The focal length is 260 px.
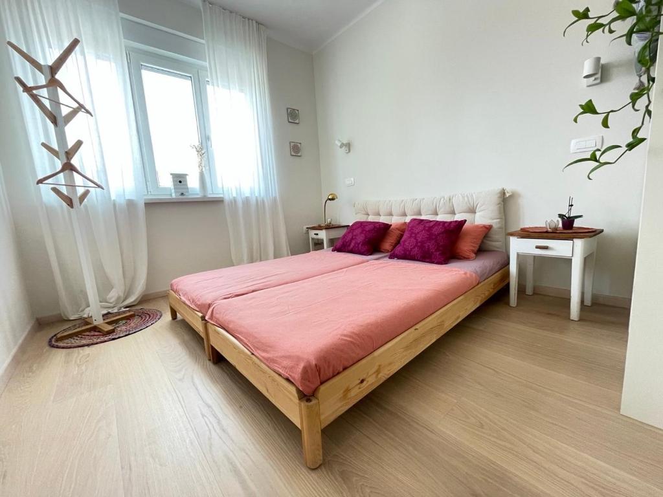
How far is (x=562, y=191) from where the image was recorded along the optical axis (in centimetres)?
202

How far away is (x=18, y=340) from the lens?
171cm

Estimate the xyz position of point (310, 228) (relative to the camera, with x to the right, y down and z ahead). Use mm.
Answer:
(-280, -262, 3510)

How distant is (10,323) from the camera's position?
164cm

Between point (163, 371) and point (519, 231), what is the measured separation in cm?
246

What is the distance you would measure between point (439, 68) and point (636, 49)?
1.32 meters

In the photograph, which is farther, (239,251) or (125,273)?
(239,251)

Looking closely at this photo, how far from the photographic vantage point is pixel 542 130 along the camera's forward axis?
2039mm

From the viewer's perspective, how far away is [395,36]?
2760 mm

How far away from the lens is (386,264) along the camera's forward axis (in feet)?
6.80

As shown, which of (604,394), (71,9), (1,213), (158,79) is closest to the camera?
(604,394)

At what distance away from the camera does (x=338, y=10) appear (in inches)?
115

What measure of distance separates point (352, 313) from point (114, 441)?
41.2 inches

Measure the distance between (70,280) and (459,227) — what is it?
3.29m

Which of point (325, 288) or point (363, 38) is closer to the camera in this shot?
point (325, 288)

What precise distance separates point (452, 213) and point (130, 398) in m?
2.67

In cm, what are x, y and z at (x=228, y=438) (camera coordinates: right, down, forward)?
(-40, 73, 101)

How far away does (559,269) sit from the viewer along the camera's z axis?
2123 mm

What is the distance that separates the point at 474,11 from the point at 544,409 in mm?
2914

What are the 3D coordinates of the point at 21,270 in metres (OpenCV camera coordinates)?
(-2.40, 0.17, 2.05)

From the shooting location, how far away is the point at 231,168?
2982 mm

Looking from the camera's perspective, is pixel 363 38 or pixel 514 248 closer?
pixel 514 248

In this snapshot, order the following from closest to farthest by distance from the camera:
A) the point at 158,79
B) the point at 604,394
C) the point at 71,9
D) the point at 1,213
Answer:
1. the point at 604,394
2. the point at 1,213
3. the point at 71,9
4. the point at 158,79
